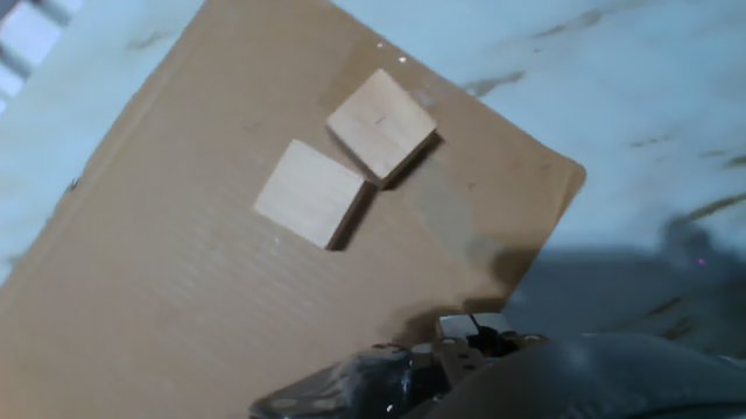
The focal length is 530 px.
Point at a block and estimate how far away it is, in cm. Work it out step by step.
Position in the image: (381, 126)
Endpoints: (349, 98), (410, 158)
Apparent size = sqrt((410 - 349)^2 + (158 - 98)^2) = 86 px
Physical size ≈ 5.2 cm
Distance from the camera = focal length * physical size / apparent size = 530 * 5.2 / 86 = 32.0 cm
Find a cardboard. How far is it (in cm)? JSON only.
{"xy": [177, 307], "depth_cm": 35.4}
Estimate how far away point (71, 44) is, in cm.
37.4
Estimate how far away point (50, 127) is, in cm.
36.9
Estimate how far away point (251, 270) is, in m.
0.36
